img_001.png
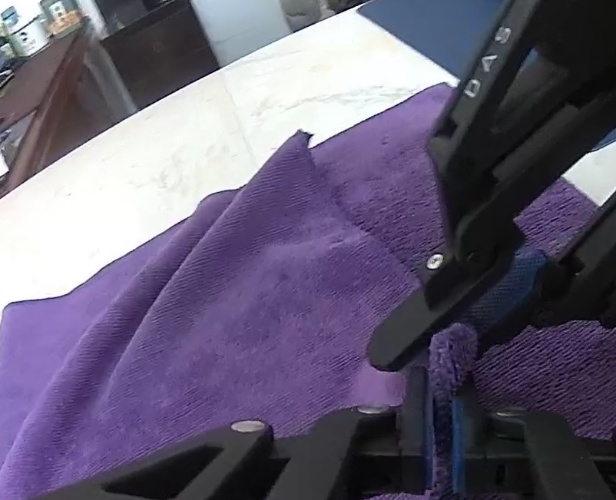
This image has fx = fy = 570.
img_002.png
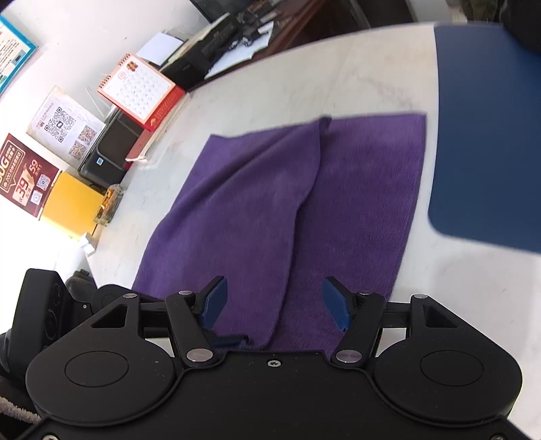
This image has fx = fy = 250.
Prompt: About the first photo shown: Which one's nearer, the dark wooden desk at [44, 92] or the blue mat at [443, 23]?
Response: The blue mat.

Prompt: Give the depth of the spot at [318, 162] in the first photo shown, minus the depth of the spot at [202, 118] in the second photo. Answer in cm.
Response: -17.1 centimeters.

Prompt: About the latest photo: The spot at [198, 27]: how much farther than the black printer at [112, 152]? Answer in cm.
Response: 34.4 centimeters.

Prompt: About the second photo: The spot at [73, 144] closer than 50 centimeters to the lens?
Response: No.

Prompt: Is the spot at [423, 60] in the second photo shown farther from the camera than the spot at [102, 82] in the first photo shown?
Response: No.

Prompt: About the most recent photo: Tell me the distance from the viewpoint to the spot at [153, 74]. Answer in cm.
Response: 61.6 centimeters.

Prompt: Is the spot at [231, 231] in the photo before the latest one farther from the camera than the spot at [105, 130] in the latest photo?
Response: No.

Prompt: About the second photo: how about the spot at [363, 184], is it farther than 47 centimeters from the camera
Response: No.

